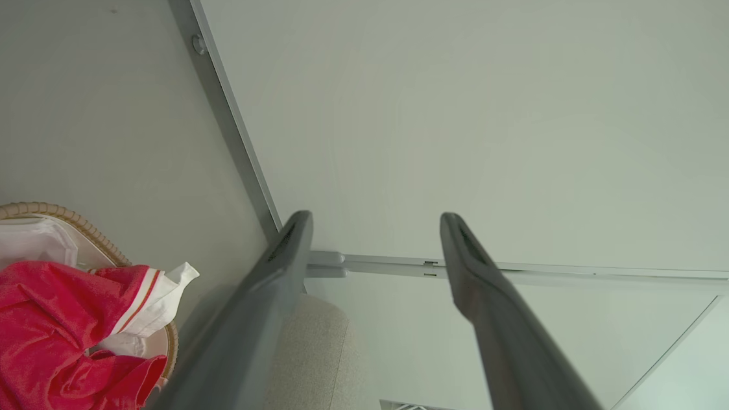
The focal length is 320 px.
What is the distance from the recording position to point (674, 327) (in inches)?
32.85

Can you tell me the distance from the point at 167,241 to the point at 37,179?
23.4 cm

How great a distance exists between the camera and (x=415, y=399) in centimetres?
142.8

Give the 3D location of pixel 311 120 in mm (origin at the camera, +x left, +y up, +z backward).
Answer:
(108, 175, -650)

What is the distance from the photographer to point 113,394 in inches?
13.79

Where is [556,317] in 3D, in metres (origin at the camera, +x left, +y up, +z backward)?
(-0.555, -0.325, -0.889)

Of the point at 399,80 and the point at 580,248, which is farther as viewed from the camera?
the point at 580,248

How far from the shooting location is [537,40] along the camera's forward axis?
0.49m

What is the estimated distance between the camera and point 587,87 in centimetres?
51.5

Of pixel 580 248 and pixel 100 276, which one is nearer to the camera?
pixel 100 276

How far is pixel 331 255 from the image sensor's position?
2.975 ft

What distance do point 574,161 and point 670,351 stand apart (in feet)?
2.59

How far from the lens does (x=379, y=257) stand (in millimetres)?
884

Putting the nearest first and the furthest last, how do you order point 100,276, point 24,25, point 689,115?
point 100,276 → point 24,25 → point 689,115

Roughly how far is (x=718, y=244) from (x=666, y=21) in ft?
1.79

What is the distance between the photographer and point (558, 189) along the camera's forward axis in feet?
2.14

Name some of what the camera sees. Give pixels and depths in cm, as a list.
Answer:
- clothing (35,345): 28.6 cm

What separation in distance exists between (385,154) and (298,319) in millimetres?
379
